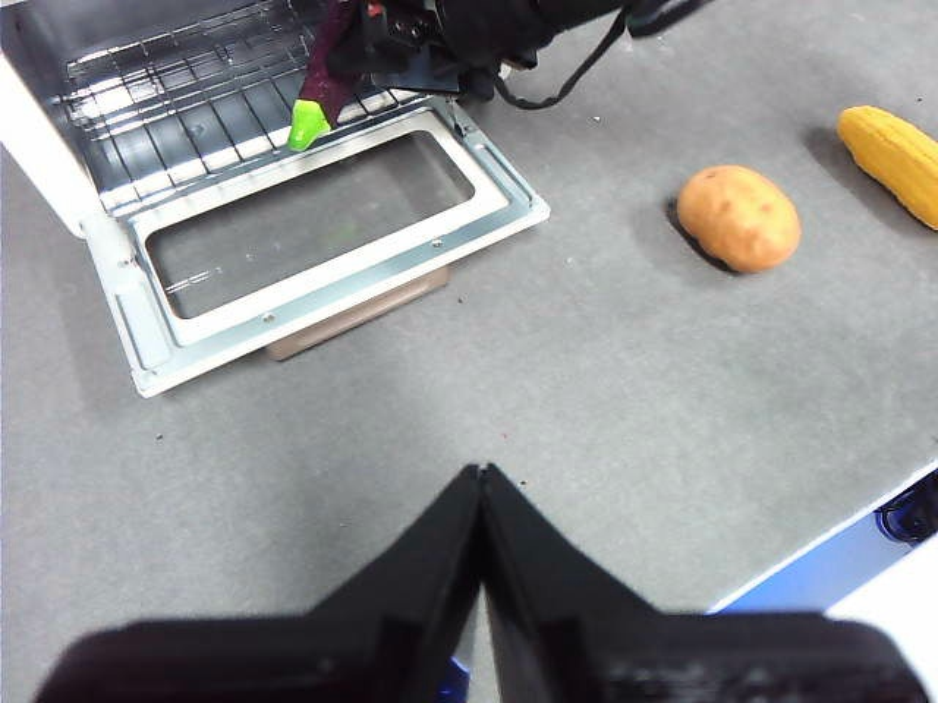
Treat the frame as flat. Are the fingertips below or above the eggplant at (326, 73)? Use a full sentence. In the frame, the fingertips are below the eggplant at (326, 73).
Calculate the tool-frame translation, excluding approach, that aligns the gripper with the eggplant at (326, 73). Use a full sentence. To center the eggplant at (326, 73) on the tool axis, the gripper moves 0.107 metres left and 0.090 metres up.
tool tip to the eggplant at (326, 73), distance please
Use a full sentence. Distance from the claw tips to the eggplant at (326, 73) is estimated at 0.418 metres.
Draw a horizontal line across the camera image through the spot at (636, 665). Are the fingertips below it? No.
